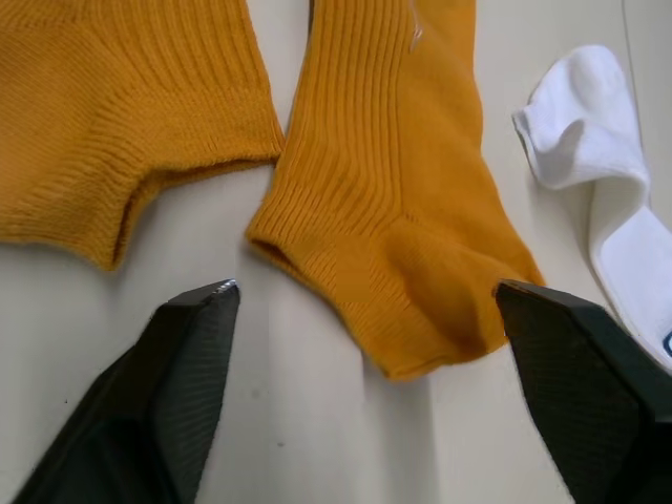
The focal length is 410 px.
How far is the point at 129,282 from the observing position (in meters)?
0.088

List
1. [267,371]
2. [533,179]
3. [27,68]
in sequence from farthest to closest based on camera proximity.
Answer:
[533,179] → [267,371] → [27,68]

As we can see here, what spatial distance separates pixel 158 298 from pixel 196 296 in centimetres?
1.1

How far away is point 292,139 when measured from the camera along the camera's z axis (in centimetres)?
11.5

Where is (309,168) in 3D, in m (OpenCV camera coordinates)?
(-0.008, -0.023, 0.116)

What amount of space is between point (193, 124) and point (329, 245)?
47 mm

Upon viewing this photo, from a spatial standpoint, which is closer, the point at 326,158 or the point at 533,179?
the point at 326,158

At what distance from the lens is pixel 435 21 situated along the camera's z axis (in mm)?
160

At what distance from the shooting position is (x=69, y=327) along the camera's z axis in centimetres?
8.2

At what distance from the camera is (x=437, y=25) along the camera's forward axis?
0.527 feet

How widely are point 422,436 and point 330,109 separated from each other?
10.5 centimetres

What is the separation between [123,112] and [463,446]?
13.9cm

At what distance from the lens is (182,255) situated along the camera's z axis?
0.095 metres

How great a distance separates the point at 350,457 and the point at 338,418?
1.1 cm

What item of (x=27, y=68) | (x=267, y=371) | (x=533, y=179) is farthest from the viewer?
(x=533, y=179)

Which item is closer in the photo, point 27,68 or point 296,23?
point 27,68

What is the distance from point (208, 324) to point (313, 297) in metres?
0.036

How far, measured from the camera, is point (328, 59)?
128 mm

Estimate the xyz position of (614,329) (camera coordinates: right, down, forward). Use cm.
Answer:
(4.7, 1.3, 6.8)

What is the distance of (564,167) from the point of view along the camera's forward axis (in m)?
0.178

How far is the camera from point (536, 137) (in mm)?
193

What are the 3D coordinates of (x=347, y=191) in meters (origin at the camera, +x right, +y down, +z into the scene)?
(0.003, -0.017, 0.122)

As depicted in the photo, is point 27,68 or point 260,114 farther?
point 260,114
